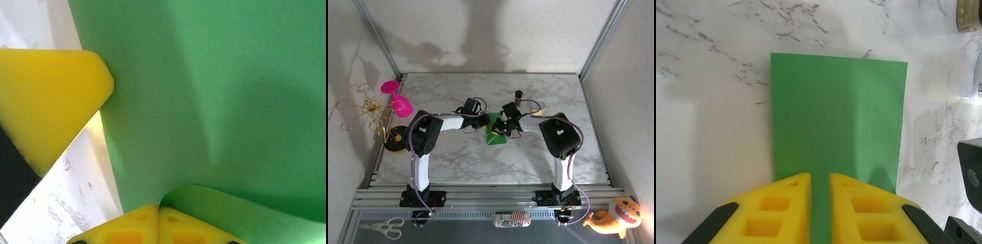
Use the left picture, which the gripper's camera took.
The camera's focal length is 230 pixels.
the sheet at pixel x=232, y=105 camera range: 0.062 meters
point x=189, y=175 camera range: 0.078 meters
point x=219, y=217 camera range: 0.072 meters
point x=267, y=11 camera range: 0.051 meters
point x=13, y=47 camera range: 0.152 meters
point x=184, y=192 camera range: 0.080 meters
